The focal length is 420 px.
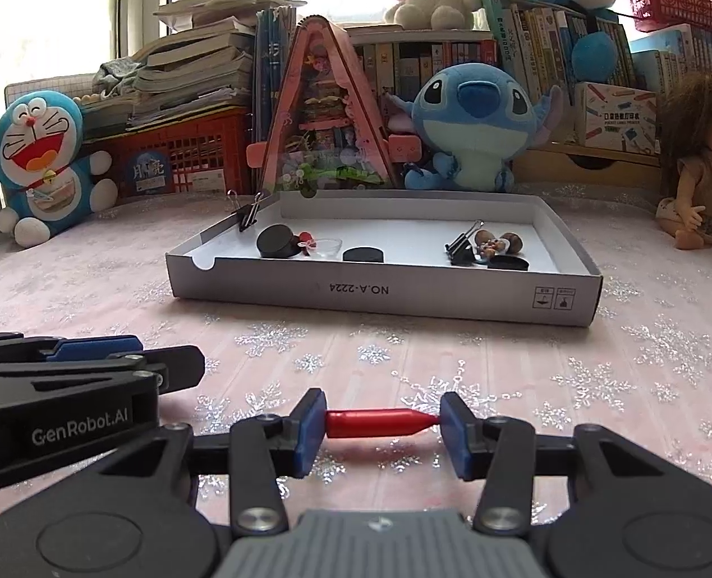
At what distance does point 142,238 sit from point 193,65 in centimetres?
27.7

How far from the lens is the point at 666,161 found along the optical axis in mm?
422

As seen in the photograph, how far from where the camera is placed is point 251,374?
214 millimetres

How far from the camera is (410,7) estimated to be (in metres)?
0.524

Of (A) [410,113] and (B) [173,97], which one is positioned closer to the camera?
(A) [410,113]

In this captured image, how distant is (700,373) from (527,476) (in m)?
0.204

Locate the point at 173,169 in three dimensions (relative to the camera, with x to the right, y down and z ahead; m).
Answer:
(-0.295, -0.192, 0.609)

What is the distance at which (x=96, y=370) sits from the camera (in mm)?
116

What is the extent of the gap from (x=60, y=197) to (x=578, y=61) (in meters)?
0.799

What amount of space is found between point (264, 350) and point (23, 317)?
24.6cm

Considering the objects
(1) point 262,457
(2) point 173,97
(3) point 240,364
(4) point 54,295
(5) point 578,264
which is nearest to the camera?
(1) point 262,457

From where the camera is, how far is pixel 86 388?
0.092m

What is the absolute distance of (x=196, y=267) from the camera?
0.278 metres

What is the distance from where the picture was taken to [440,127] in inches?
17.19

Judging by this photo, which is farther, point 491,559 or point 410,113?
point 410,113

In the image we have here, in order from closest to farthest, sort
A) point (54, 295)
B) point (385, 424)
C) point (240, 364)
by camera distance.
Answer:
1. point (385, 424)
2. point (240, 364)
3. point (54, 295)

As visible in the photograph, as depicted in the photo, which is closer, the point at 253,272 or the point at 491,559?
the point at 491,559

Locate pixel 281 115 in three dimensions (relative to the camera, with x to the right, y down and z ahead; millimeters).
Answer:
(-89, -204, 457)

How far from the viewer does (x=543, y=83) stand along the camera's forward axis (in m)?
0.524

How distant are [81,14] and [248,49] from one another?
48.3 cm

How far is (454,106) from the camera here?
0.418m

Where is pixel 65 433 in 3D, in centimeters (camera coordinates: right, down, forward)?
(-7.4, 3.5, 8.2)

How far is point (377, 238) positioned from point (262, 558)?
36.2cm
